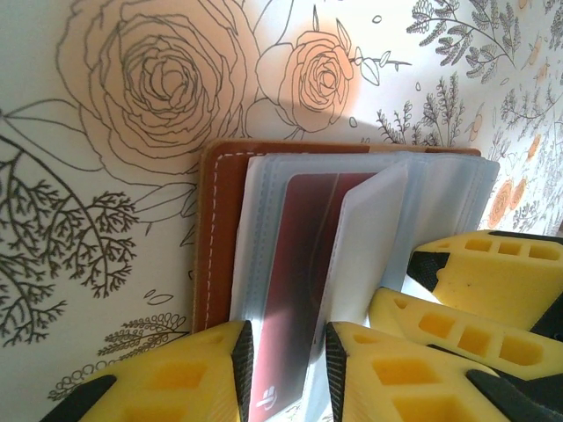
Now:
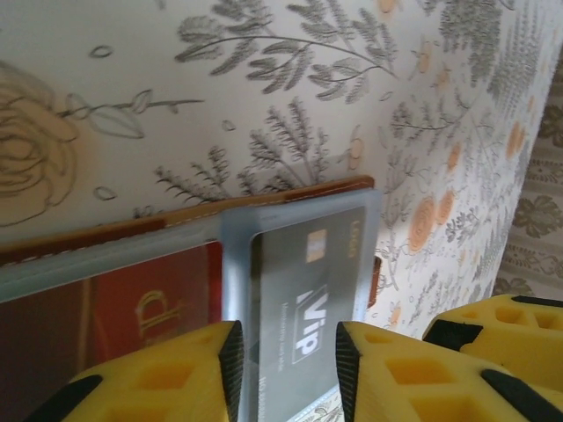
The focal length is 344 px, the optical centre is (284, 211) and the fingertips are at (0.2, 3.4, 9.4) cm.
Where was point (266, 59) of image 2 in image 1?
[448, 37]
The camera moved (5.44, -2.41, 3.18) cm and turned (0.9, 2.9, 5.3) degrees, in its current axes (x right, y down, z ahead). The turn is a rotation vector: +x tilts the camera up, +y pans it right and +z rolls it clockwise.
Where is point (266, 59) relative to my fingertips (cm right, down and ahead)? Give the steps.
Match in image 1: (448, 37)
Lens distortion: small
With the camera's turn undone = (448, 37) rotated by (-0.9, -2.9, -5.3) degrees = (410, 34)
Parallax in x = 410 − 266 = 144 px
Pixels from centre = 410 − 284 = 126 px
Depth = (focal length × move right − pixels from centre × move ahead) ÷ parallax = (344 × 5.44 − 126 × 3.18) ÷ 144 = (1871.36 − 400.68) ÷ 144 = 1470.68 ÷ 144 = 10.2 cm
Right of the camera = (x − centre x) × depth ÷ focal length = (266 − 284) × 10.2 ÷ 344 = -0.5 cm
Down from the camera = (y − centre y) × depth ÷ focal length = (59 − 211) × 10.2 ÷ 344 = -4.5 cm
From the fingertips = (right, down, depth) − fingertips = (-0.5, -4.5, 10.2) − (0.2, 3.4, 9.4) = (-0.7, -7.9, 0.8) cm
If I closed now, would that point be between the fingertips? no
